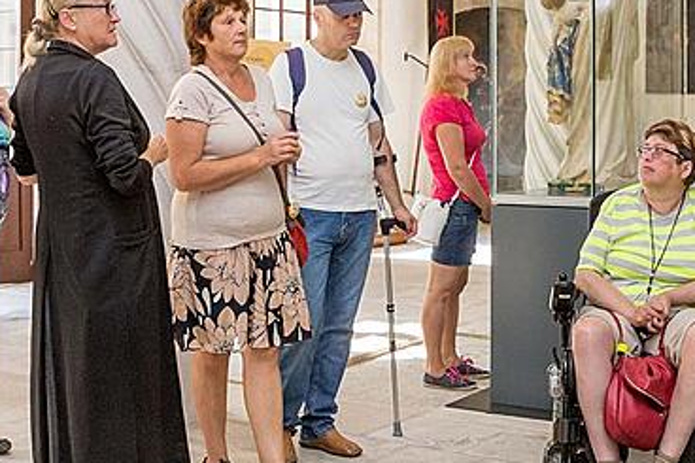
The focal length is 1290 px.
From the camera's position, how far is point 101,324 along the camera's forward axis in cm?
397

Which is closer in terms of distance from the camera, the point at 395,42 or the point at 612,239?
the point at 612,239

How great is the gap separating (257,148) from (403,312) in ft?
16.6

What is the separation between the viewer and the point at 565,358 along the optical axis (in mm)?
4386

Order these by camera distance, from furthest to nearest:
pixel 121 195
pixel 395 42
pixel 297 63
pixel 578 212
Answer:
pixel 395 42
pixel 578 212
pixel 297 63
pixel 121 195

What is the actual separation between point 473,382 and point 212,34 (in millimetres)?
2930

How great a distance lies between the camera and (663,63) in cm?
644

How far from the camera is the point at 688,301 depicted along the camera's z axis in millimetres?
4343

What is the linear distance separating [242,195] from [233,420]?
1.88 meters

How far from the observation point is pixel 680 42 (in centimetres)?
668

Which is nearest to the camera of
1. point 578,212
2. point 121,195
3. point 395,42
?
point 121,195

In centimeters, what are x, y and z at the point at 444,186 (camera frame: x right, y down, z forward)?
(50, -23, 654)

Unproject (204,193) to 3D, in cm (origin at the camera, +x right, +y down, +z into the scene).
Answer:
(-49, -13, 447)

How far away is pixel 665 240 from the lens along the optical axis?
4472mm

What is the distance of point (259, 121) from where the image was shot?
4497 mm

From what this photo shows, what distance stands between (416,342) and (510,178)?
2049mm

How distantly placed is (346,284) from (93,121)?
163 centimetres

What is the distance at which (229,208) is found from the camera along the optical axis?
4442 mm

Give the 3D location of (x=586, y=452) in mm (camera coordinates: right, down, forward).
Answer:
(792, 729, 4288)

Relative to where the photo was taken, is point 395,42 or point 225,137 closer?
point 225,137

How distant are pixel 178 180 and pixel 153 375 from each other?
26.8 inches

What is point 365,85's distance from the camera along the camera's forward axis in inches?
201

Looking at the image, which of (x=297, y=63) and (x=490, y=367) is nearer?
(x=297, y=63)
